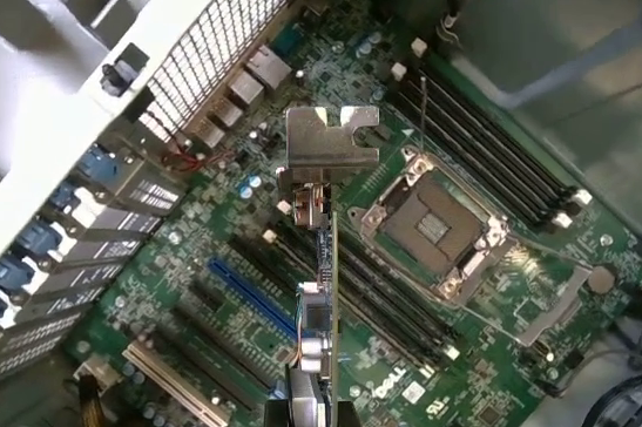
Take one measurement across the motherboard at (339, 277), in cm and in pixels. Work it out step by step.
True span ≈ 28.5 cm
Edges: (205, 164), (517, 426)
Apparent span = √((517 - 205)² + (426 - 164)²) = 407 px
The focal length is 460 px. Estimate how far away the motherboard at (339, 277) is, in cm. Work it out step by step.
Distance = focal length × true span / apparent span = 460 × 28.5 / 407 = 32.2 cm
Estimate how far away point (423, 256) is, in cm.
31.4
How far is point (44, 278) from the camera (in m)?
0.211
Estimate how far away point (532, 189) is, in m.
0.312
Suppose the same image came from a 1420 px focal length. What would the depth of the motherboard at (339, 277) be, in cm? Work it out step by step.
Distance = focal length × true span / apparent span = 1420 × 28.5 / 407 = 99.4 cm
